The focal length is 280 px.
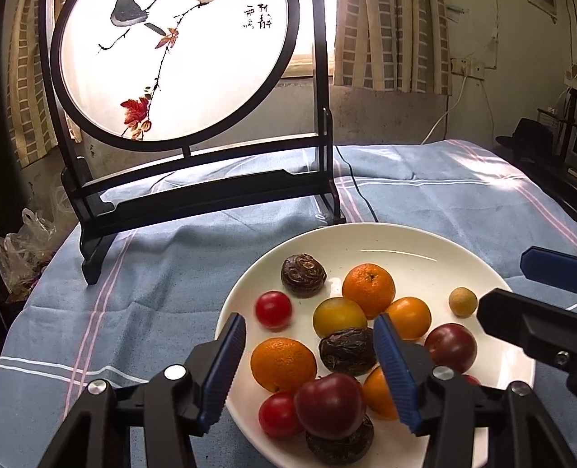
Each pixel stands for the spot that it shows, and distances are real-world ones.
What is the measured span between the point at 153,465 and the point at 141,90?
1.106ft

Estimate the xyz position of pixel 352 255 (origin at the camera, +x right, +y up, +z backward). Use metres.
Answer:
(0.065, -0.022, -0.280)

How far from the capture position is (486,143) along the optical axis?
98.5 cm

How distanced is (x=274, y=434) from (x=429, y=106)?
1.17 meters

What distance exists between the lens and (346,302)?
0.20 metres

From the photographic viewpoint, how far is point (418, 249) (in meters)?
0.27

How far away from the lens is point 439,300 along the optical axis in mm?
228

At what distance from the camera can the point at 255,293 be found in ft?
0.78

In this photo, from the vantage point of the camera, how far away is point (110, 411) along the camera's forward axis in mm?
55

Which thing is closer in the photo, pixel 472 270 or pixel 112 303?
pixel 472 270

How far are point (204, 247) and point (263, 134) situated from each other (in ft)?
2.52

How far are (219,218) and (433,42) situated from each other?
88.5cm

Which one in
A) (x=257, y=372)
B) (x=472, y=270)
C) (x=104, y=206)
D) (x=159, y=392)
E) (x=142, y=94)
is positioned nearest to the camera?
(x=159, y=392)

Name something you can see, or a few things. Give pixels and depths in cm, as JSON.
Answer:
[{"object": "white plate", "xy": [426, 243], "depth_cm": 26.5}, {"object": "red tomato", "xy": [273, 310], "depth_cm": 21.4}, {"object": "black-framed round bird screen", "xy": [177, 48], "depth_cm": 24.2}, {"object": "dark plum", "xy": [330, 405], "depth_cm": 11.5}]

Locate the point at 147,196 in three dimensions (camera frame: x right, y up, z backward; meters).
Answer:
(-0.191, 0.052, -0.340)

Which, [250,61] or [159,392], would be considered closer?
[159,392]

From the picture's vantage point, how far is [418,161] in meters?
0.50

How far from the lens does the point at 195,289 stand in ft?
0.92
